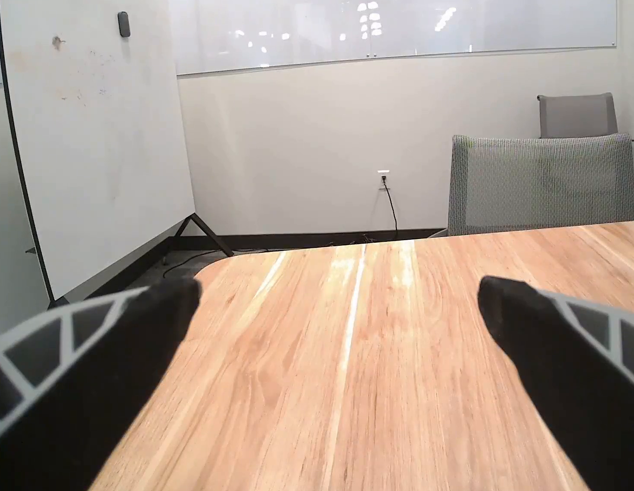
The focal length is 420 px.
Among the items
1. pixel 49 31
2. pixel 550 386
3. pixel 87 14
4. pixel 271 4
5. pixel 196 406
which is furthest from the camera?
pixel 271 4

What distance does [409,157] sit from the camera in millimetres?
2507

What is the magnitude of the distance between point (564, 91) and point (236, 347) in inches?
97.29

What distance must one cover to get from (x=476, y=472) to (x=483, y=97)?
236.9 cm

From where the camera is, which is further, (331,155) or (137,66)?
(331,155)

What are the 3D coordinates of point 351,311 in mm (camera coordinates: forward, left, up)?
(629, -50, -99)

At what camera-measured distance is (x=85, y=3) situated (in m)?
1.651

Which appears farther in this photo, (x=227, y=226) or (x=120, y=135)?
(x=227, y=226)

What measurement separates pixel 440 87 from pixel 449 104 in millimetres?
117

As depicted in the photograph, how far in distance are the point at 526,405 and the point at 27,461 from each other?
453 millimetres

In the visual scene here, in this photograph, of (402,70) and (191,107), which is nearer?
(402,70)

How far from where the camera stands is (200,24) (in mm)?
2433

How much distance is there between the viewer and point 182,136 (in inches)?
100.98

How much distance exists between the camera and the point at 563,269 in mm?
671

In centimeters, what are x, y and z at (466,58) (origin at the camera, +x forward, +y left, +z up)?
(223.8, -87.4, 107.2)

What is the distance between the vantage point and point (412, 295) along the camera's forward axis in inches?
25.67

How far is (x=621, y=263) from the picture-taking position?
658 mm

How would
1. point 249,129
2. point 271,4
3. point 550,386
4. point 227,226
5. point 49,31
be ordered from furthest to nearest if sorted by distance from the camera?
point 227,226, point 249,129, point 271,4, point 49,31, point 550,386

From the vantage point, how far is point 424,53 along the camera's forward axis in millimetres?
2270

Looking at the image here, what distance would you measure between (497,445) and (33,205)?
5.745ft

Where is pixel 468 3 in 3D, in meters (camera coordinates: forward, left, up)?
(2.125, -0.867, 1.367)

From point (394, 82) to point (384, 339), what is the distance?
7.013ft

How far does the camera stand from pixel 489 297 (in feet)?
0.323
